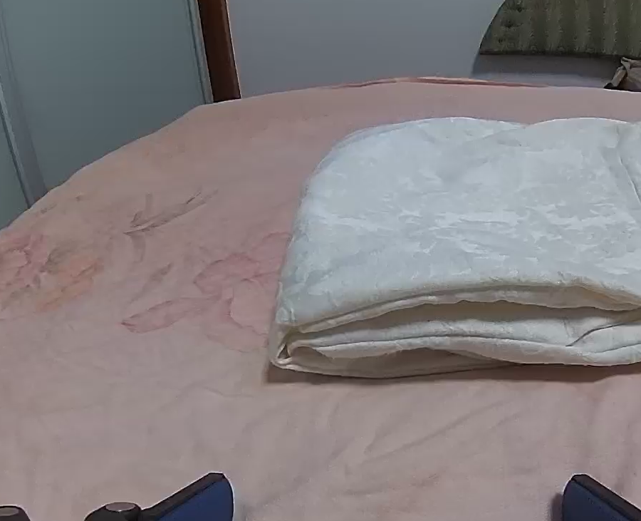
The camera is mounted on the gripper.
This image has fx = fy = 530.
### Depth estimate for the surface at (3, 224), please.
82.1 cm

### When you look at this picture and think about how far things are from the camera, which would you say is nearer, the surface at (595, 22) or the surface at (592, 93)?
The surface at (592, 93)

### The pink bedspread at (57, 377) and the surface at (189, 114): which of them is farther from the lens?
The surface at (189, 114)

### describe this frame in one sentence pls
A folded piece of pale quilted fabric sits on a flower-patterned bed cover, with gripper fingers showing at the bottom edge and a wall behind.

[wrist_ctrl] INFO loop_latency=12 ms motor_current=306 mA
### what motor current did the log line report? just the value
306 mA

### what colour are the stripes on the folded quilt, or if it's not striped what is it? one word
Plain

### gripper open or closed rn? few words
Open, fingers apart

